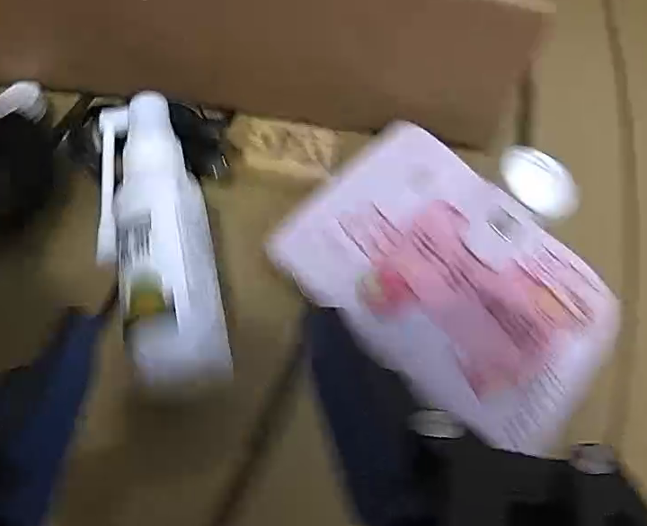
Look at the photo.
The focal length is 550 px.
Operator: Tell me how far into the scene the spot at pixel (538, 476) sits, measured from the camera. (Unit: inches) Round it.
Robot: 3
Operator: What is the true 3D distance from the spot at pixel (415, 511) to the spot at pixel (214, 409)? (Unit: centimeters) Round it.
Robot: 9
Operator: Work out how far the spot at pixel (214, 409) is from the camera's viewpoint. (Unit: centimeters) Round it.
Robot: 15
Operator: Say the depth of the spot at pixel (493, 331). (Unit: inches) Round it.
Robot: 6
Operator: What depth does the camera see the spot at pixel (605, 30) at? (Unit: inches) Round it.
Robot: 11
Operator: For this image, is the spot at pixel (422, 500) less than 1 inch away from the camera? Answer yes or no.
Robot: No
